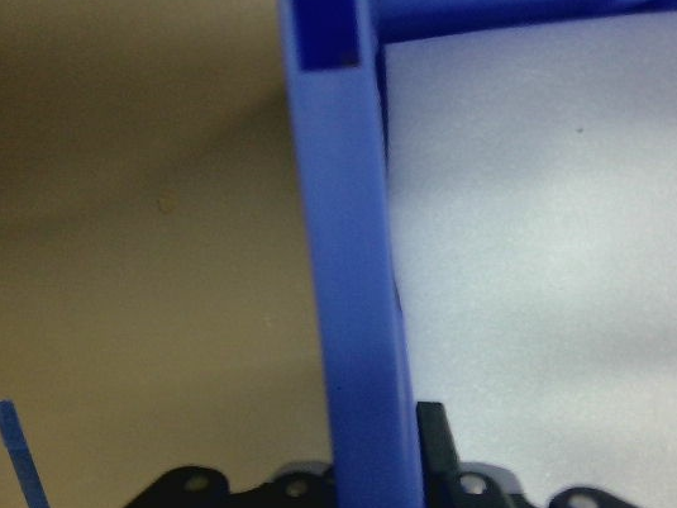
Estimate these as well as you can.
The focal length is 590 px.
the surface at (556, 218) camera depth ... 20.1 centimetres
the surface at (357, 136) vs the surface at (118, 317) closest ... the surface at (357, 136)
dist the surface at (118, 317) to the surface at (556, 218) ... 17.3 centimetres
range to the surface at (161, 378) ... 24.4 centimetres
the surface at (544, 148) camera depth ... 19.7 centimetres
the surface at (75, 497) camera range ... 25.9 centimetres
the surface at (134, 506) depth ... 10.7 centimetres
